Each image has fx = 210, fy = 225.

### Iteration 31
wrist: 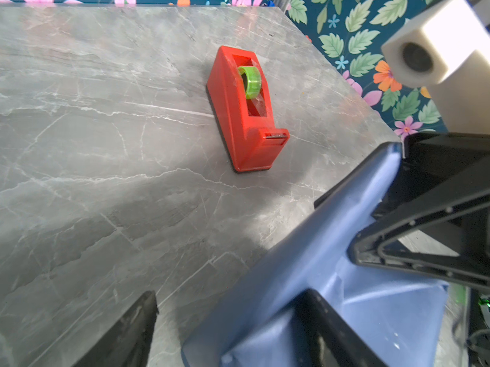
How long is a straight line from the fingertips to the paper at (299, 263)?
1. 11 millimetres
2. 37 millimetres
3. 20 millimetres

2


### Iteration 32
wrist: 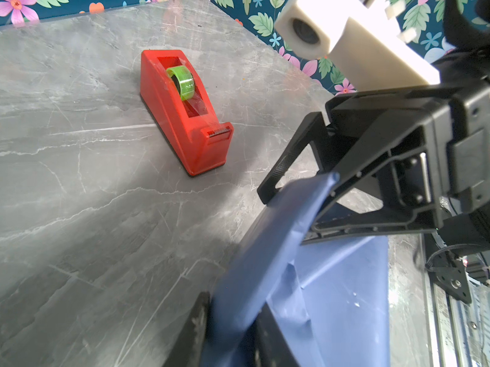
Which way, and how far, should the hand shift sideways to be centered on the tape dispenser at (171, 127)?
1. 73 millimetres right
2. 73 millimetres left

2

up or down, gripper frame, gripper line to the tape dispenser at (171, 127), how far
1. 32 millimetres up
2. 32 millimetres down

1

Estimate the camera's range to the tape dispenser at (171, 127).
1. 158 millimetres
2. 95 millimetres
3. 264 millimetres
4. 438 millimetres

3

